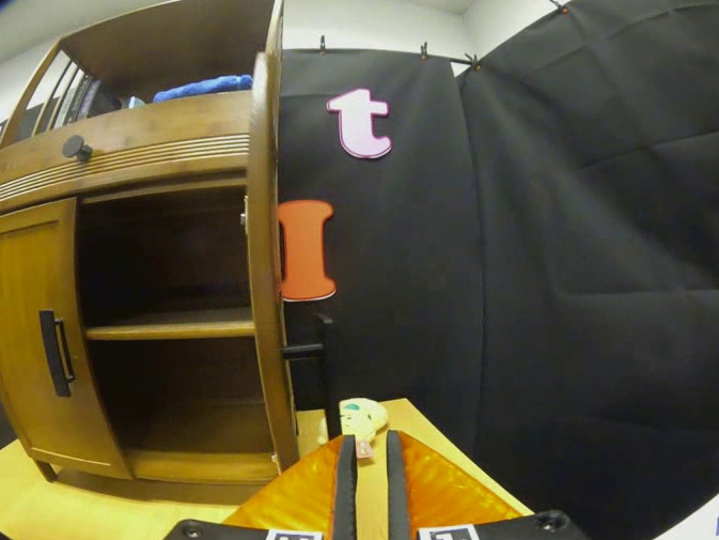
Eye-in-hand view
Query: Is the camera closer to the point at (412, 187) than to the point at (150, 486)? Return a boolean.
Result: False
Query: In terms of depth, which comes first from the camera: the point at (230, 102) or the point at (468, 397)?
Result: point at (230, 102)
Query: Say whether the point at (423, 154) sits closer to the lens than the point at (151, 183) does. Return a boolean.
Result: False
